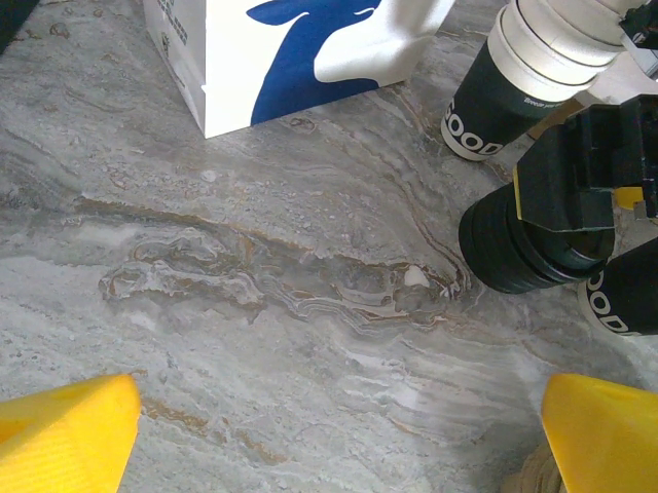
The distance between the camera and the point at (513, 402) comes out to 12 in.
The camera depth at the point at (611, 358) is 14 in.
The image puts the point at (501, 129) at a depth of 13 in.
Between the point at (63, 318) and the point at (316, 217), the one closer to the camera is the point at (63, 318).
